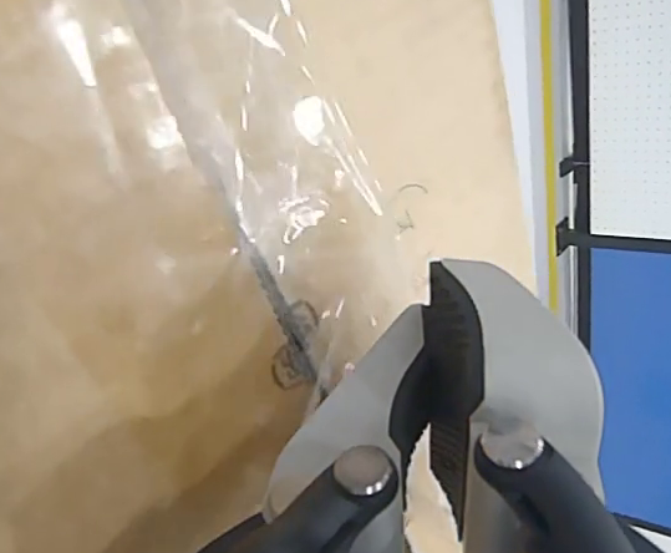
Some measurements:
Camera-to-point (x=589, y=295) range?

Around 2.56 m

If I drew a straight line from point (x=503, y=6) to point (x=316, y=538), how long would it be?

Around 2.04 m

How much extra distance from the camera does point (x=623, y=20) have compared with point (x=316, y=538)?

Around 1.96 m

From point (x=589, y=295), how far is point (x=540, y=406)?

Around 2.70 m

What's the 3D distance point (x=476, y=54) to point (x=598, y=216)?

Around 2.45 m

